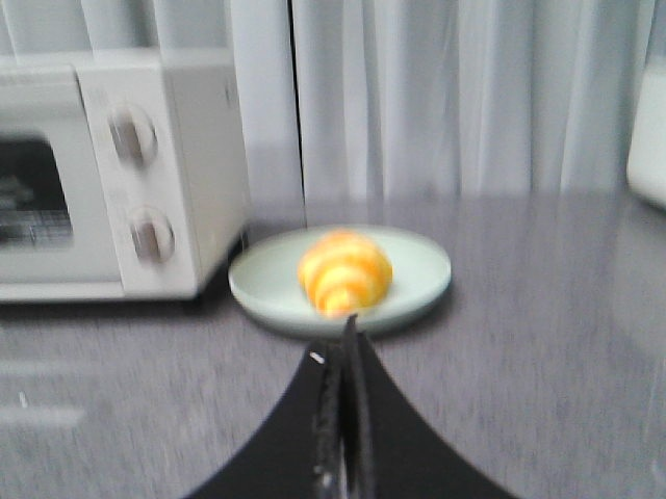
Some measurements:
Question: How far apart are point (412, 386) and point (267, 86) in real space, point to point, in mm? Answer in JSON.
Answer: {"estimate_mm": 525}

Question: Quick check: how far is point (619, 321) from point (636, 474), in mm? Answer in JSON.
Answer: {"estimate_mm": 165}

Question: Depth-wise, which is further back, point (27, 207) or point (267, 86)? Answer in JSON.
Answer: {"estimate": "point (267, 86)"}

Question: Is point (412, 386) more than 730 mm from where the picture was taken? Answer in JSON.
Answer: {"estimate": false}

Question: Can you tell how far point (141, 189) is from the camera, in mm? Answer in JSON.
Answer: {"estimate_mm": 395}

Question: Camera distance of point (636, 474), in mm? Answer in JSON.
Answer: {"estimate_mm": 257}

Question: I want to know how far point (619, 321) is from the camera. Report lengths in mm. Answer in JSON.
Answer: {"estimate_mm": 396}

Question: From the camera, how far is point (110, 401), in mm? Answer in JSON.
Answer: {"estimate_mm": 337}

